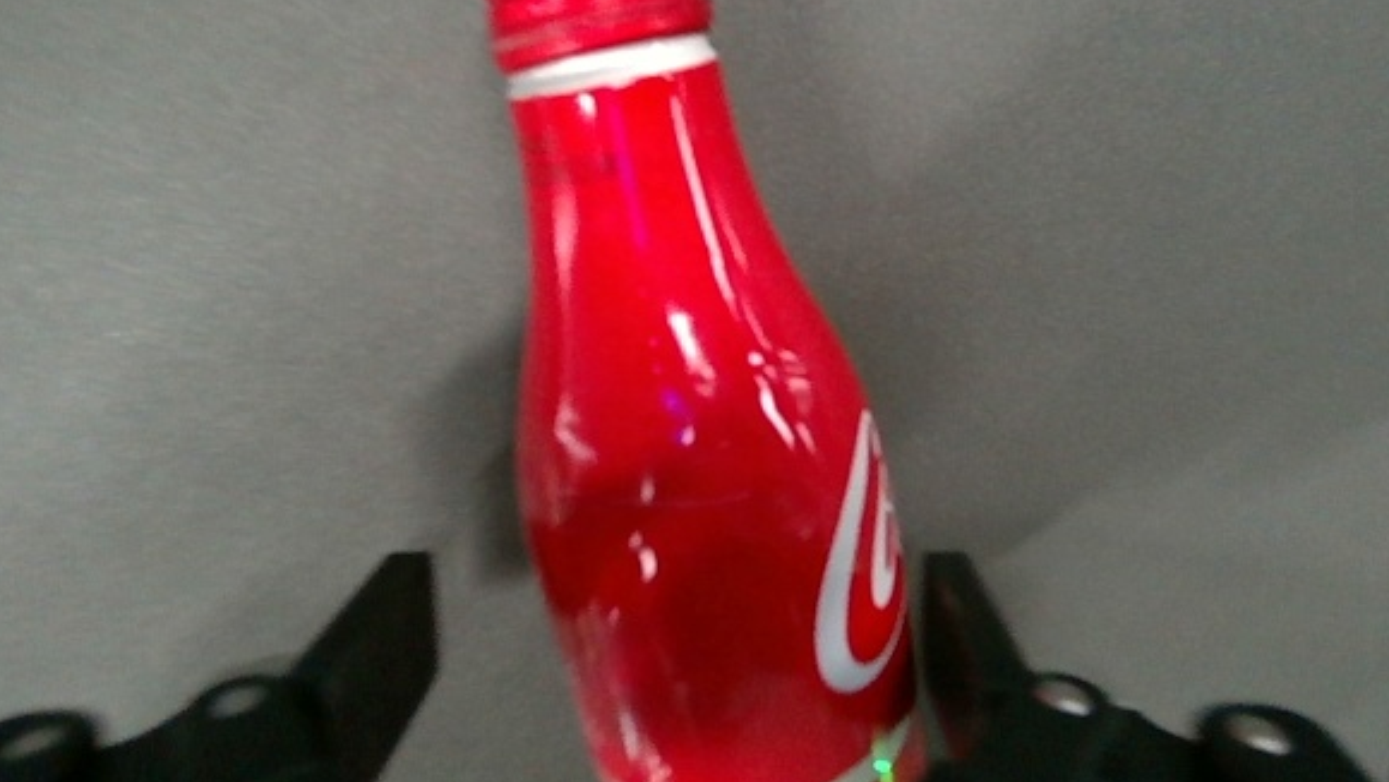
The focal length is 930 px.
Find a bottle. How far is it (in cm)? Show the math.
Position in the image: (689, 406)
Edges: (519, 402), (837, 339)
Apparent size = sqrt((837 - 519)^2 + (402 - 339)^2) = 324 px
Physical size ≈ 4.5 cm
Distance from the camera = focal length * physical size / apparent size = 930 * 4.5 / 324 = 12.9 cm
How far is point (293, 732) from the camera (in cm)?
9.4
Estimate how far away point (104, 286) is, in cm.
13.7
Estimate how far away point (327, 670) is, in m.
0.109
